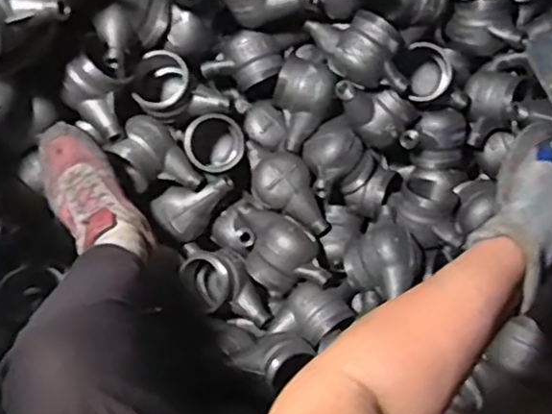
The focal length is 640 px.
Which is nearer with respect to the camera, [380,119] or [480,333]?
[480,333]

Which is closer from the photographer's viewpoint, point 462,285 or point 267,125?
point 462,285

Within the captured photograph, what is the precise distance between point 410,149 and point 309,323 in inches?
11.18

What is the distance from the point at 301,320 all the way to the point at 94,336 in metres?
0.436

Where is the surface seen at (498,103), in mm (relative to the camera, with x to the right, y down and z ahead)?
(312, -145, 885)

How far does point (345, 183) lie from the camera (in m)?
0.927

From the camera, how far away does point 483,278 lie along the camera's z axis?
1.366 ft

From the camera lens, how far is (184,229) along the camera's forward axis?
890mm

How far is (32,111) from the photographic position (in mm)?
808

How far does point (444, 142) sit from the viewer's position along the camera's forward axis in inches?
35.81

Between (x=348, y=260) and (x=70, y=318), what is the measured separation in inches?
18.87

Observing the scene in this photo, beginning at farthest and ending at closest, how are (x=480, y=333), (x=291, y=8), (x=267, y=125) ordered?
(x=267, y=125), (x=291, y=8), (x=480, y=333)

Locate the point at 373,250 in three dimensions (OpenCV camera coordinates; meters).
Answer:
(0.126, 0.055, 0.816)

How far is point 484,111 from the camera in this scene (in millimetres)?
900

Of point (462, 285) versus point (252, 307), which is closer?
point (462, 285)

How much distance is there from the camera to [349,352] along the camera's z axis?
37.9 centimetres

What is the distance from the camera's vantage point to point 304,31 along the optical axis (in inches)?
35.01

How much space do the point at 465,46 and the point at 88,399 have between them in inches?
28.52

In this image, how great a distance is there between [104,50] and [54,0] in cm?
10.9

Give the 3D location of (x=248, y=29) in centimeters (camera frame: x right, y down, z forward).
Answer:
(-3.7, -24.1, 87.2)

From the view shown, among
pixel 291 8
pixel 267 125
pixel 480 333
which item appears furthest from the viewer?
pixel 267 125

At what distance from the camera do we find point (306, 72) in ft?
2.880

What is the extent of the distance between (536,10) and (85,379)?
2.653 feet
